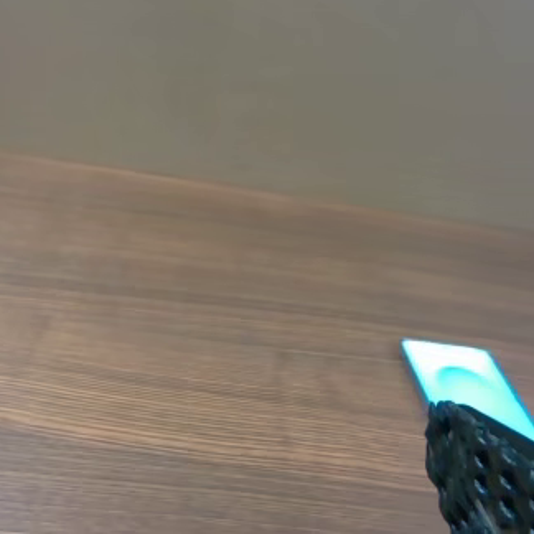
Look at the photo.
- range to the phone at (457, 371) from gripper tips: 35.4 cm
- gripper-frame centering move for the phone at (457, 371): 19.4 cm right, 18.3 cm down
